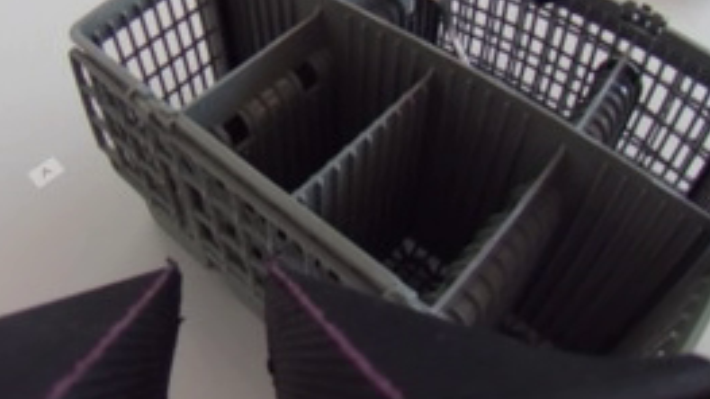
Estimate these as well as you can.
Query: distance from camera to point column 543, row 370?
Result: 5.4 cm
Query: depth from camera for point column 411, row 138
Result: 21.8 cm
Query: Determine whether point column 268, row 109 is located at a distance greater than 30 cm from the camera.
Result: Nope
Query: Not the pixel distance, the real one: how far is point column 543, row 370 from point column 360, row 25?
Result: 17.6 cm
